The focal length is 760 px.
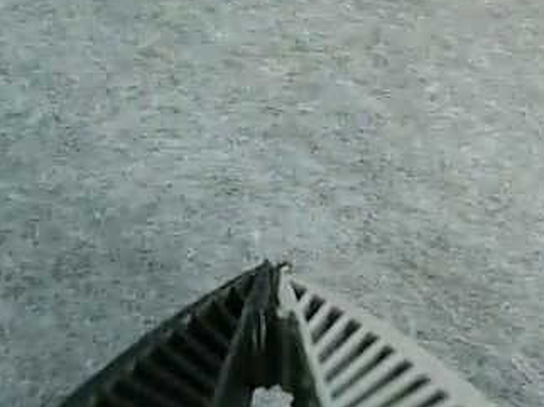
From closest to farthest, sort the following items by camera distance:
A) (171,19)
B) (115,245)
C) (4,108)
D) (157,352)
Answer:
1. (157,352)
2. (115,245)
3. (4,108)
4. (171,19)

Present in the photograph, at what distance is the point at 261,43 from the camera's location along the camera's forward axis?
31.5 cm

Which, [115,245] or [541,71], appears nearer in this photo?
[115,245]

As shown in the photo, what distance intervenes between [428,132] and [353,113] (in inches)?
1.18

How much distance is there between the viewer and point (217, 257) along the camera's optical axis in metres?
0.243

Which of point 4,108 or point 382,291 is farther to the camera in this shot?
point 4,108

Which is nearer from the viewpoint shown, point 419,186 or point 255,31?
point 419,186

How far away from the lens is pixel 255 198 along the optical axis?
261 mm

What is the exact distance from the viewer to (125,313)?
22.7 cm

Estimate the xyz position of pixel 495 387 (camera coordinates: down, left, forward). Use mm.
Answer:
(55, -66, 226)

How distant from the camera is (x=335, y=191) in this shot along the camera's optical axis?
0.267 m

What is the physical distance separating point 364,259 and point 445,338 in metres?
0.036

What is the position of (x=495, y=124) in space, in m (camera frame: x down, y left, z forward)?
(-0.032, -0.090, 0.302)

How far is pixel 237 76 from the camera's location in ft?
0.980

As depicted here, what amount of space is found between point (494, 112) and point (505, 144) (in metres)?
0.019

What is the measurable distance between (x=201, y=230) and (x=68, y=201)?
43 mm

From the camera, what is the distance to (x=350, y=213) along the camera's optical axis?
0.262 meters

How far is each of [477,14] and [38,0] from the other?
194mm

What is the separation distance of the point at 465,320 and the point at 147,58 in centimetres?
15.5

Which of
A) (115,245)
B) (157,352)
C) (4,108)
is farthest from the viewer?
(4,108)

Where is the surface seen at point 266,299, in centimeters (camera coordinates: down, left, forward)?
(1.6, 0.1, 12.5)

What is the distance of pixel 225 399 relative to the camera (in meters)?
0.104

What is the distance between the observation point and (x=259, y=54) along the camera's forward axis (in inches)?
12.16
